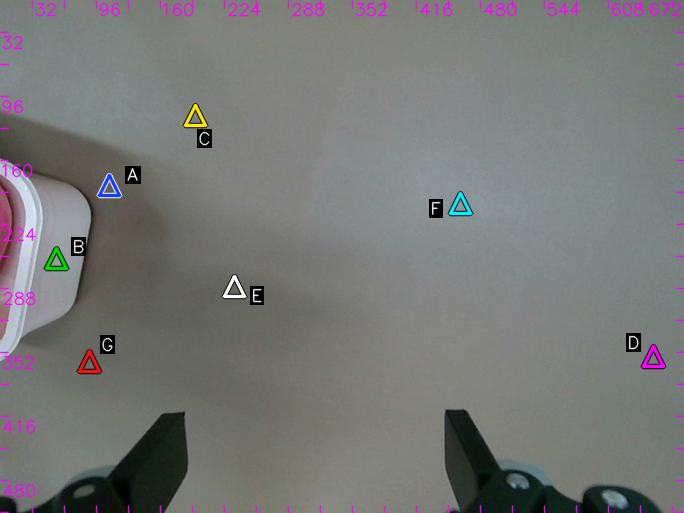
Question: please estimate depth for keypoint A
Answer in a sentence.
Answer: Along the camera's viewing axis, keypoint A is 60.4 centimetres out.

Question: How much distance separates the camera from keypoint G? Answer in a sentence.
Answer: The range from the camera to keypoint G is 63.4 centimetres.

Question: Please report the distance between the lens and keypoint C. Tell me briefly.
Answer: Keypoint C is at a depth of 58.5 centimetres.

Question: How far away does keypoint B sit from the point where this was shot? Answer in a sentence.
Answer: Looking through the camera, keypoint B is about 53.2 centimetres away.

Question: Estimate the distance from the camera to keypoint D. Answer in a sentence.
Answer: The distance between the lens and keypoint D is 57.4 centimetres.

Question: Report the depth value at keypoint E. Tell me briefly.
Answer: The camera is separated from keypoint E by 60.7 centimetres.

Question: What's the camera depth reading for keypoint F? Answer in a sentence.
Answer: The photo places keypoint F at a depth of 57.2 centimetres.

